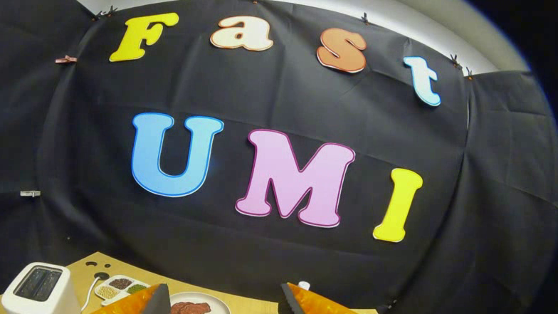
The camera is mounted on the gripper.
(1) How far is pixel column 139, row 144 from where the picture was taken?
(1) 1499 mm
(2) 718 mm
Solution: 2
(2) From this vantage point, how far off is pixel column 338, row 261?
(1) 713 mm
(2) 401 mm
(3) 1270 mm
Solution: 1
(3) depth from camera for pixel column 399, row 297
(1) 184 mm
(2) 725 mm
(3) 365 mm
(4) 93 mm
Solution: 2
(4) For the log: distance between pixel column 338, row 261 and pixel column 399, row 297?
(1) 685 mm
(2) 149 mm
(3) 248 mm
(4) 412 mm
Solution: 4
